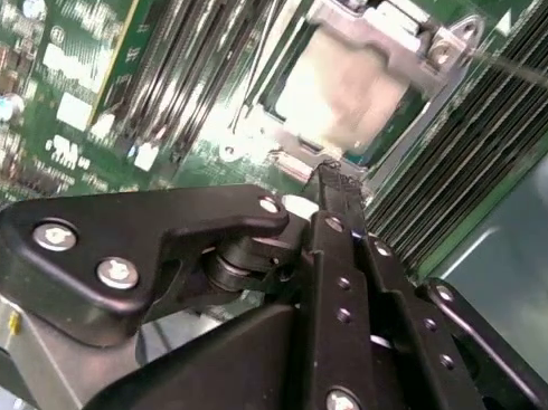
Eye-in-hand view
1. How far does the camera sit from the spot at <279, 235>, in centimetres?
11.8 cm
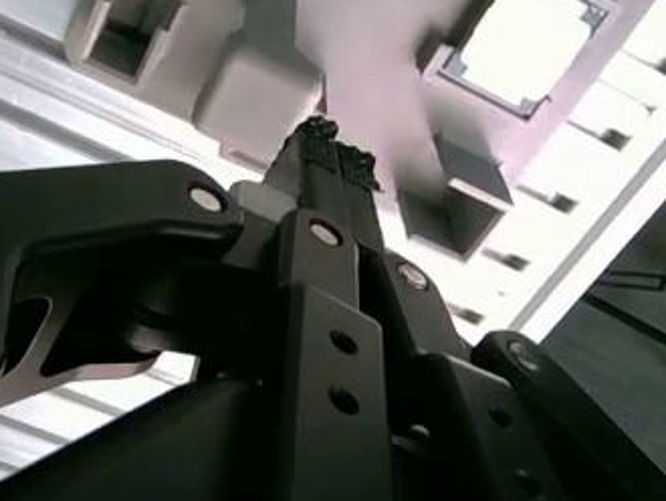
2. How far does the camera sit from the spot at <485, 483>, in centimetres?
8.4 cm
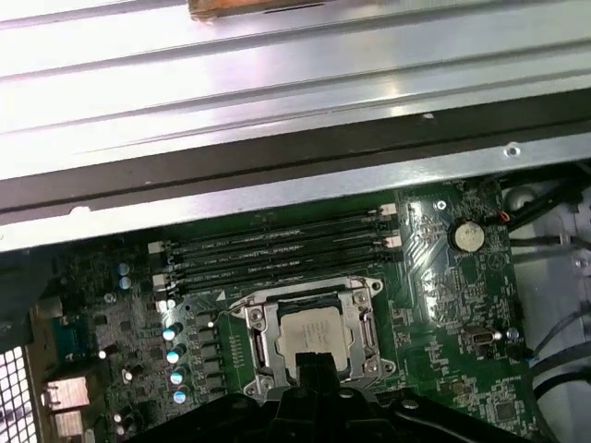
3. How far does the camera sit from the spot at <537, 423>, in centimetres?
24.6 cm
